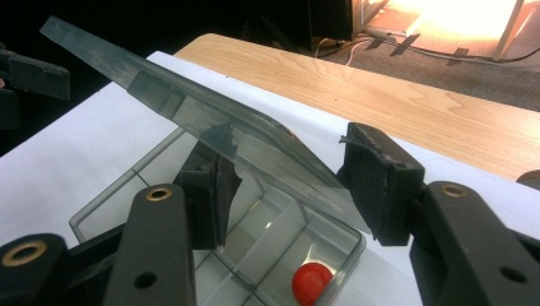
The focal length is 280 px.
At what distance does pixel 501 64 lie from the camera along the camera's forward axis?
118.3cm

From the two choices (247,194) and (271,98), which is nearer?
(247,194)

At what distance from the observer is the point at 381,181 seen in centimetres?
7.8

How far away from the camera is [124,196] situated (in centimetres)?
25.0

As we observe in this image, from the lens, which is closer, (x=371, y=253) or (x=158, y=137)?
(x=371, y=253)

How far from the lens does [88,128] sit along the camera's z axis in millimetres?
392

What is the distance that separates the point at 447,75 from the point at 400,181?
1.417 meters

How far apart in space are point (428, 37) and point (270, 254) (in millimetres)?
1619

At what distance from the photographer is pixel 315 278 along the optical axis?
0.183 meters

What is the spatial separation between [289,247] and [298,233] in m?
0.013

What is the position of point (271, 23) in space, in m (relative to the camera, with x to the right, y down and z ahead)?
(0.011, -0.600, 1.283)

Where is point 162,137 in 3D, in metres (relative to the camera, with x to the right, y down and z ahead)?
(-0.131, -0.019, 0.338)

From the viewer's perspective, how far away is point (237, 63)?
1.442 ft

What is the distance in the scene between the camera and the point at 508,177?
0.222m

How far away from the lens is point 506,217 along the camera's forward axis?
0.185 meters

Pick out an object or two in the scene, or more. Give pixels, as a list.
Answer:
- clear lid (210, 128)

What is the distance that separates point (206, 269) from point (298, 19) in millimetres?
1232

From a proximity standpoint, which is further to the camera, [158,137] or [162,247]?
[158,137]
